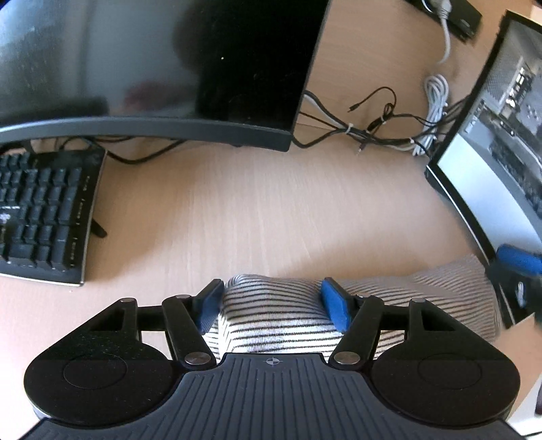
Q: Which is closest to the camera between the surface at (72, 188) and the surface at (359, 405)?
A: The surface at (359, 405).
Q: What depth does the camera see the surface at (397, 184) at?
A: 15.2 inches.
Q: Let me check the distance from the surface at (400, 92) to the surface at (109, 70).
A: 17.6 inches.
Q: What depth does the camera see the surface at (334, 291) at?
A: 4.8 inches.
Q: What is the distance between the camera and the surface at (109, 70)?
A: 5.2 inches.
